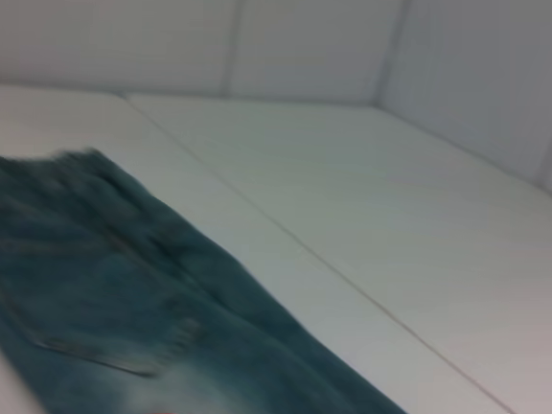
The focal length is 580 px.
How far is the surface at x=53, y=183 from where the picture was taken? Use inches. about 21.1 inches
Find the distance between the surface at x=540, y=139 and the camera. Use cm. about 96.2 centimeters
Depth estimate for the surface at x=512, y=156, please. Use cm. about 99.9 centimeters
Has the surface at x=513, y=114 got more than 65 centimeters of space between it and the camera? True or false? true
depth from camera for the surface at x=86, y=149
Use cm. about 67.3 centimeters
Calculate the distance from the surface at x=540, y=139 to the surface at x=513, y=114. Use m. about 0.061 meters
